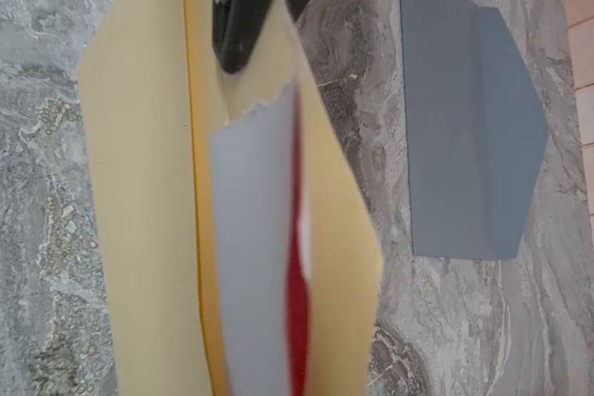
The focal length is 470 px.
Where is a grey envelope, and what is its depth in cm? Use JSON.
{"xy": [477, 135], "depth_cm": 42.0}
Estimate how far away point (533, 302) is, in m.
0.449
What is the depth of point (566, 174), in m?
0.515
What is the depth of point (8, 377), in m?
0.200
